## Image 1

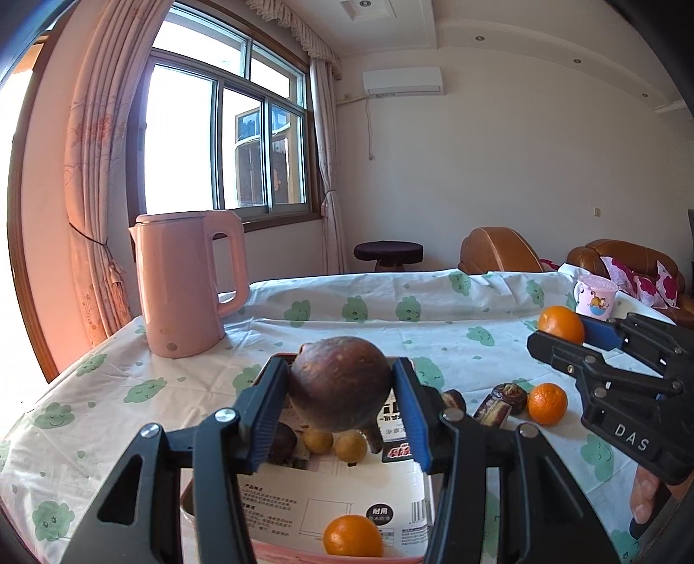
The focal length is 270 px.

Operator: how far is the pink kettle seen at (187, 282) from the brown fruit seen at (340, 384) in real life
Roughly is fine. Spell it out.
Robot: Thirty-three centimetres
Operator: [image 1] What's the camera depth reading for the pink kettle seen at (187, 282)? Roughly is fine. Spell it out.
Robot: Thirty-four centimetres
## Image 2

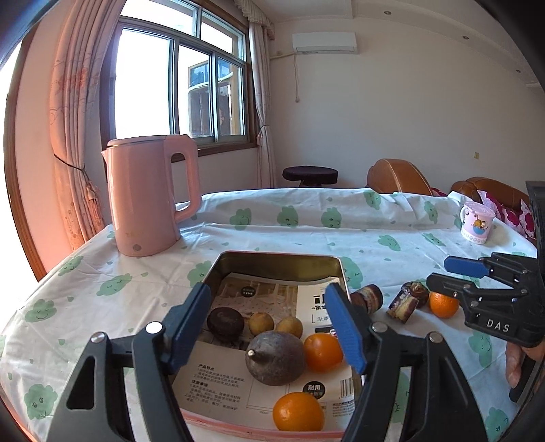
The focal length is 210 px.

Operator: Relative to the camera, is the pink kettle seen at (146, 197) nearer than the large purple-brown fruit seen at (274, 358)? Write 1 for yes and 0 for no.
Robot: 0
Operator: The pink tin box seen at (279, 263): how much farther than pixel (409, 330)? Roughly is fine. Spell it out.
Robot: Eight centimetres
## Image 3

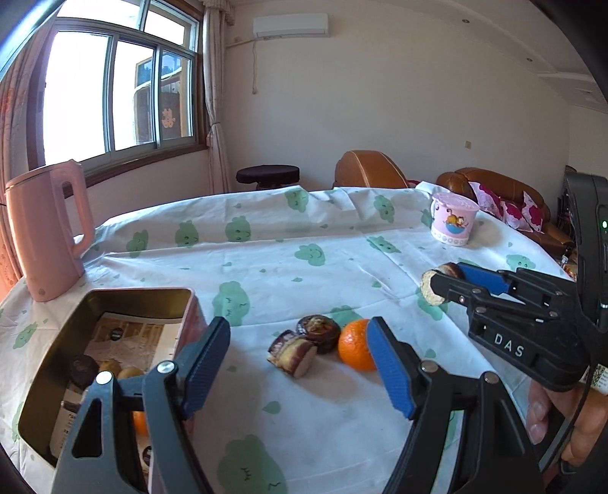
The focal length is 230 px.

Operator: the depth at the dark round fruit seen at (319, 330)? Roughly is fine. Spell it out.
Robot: Nineteen centimetres
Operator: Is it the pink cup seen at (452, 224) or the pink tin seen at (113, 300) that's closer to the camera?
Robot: The pink tin
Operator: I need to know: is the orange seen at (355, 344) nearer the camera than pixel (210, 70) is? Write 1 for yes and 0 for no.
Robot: 1
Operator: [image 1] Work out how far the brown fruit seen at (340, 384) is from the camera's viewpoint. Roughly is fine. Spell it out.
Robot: Ten centimetres
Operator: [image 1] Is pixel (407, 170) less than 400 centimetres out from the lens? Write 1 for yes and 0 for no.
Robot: 1
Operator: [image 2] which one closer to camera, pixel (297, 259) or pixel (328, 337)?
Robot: Pixel (328, 337)
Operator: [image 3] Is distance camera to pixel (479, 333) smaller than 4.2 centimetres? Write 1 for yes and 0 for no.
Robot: 0
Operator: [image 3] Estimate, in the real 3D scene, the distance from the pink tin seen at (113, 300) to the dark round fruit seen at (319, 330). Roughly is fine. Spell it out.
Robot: Twenty-two centimetres
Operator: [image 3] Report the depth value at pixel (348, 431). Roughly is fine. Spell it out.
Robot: Thirteen centimetres
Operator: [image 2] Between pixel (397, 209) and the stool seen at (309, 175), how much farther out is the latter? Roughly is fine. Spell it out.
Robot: One hundred fifty-six centimetres
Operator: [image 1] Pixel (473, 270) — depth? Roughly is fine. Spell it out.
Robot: One hundred sixty-seven centimetres
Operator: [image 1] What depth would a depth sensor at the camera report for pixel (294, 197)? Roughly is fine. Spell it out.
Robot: Two hundred nineteen centimetres
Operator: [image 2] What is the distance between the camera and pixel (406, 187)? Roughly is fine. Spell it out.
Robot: One hundred eleven centimetres
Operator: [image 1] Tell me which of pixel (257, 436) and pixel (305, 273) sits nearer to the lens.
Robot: Pixel (257, 436)
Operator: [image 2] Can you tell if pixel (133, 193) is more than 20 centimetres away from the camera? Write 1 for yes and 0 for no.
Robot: 1
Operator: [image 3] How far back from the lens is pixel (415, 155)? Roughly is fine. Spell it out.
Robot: Two hundred thirteen centimetres
